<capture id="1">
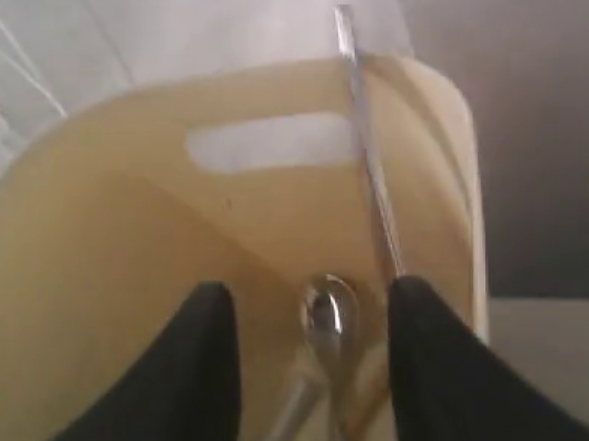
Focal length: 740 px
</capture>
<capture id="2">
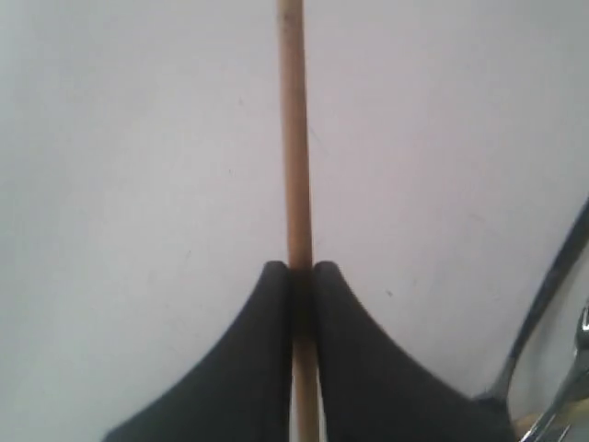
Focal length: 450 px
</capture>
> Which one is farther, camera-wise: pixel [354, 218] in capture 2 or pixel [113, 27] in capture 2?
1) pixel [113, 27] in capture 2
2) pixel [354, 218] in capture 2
1
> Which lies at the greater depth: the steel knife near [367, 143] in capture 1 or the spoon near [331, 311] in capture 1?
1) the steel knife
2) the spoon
2
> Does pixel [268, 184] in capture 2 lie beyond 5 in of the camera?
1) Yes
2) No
1
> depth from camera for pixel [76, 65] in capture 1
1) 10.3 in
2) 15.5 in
2
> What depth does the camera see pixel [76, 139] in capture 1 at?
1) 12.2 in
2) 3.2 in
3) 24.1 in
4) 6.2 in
1
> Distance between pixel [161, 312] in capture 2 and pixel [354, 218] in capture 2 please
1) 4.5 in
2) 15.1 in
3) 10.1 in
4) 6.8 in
1
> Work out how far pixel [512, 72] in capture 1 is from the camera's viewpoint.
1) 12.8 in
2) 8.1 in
1
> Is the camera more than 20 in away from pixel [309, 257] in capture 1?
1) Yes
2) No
2
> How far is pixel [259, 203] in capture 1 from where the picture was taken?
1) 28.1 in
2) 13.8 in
2
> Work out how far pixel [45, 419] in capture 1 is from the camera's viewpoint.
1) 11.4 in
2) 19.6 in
1
